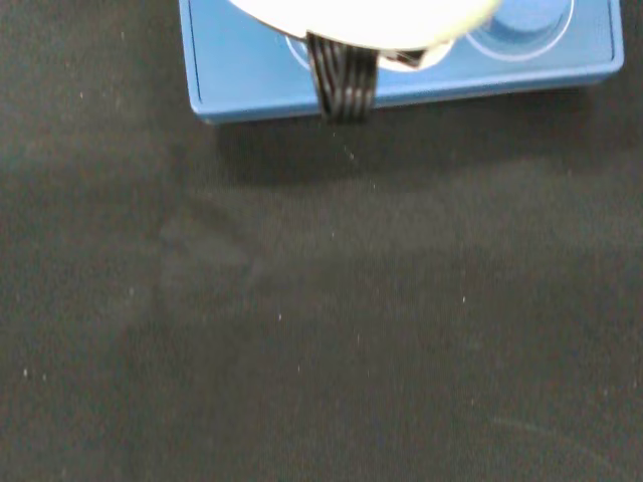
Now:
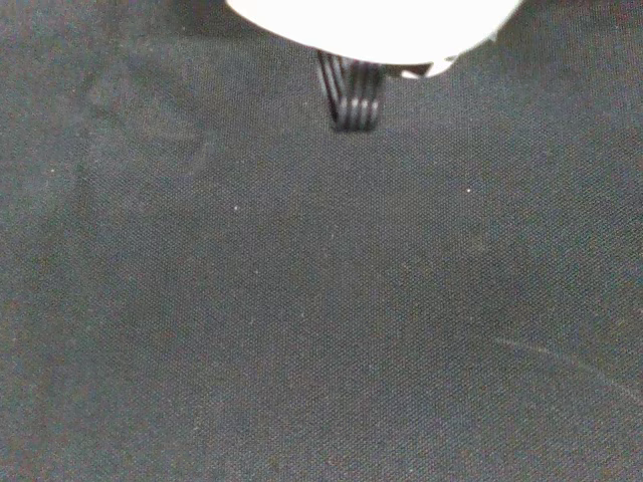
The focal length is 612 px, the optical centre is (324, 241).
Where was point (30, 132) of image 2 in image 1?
[114, 260]
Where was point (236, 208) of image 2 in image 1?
[280, 317]
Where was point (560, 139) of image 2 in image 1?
[530, 258]
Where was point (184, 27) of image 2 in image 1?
[235, 177]
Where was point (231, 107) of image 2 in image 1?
[274, 238]
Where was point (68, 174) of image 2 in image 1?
[145, 293]
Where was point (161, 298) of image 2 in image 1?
[222, 393]
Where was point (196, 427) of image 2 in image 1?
out of view
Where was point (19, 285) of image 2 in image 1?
[106, 386]
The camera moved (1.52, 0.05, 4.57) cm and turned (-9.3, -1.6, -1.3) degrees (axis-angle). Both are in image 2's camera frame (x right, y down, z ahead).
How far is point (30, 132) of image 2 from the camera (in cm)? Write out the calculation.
In image 1: (114, 260)
Lens distortion: small
With the camera's turn undone = (114, 260) rotated by (9.3, 1.6, 1.3) degrees = (132, 156)
Disparity in x = 132 - 30 = 102 px
Pixels from centre = 132 - 324 = -192 px
Depth = (focal length × move right - pixels from centre × move ahead) / disparity = (612 × 1.52 - (-192) × 4.57) / 102 = (930.24 - (-877.44)) / 102 = 1807.68 / 102 = 17.7 cm
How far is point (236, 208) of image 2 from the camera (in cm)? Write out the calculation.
In image 1: (280, 317)
Lens distortion: small
With the camera's turn undone = (280, 317) rotated by (9.3, 1.6, 1.3) degrees = (297, 216)
Disparity in x = 297 - 236 = 61 px
Pixels from centre = 297 - 324 = -27 px
Depth = (focal length × move right - pixels from centre × move ahead) / disparity = (612 × 1.52 - (-27) × 4.57) / 61 = (930.24 - (-123.39)) / 61 = 1053.63 / 61 = 17.3 cm
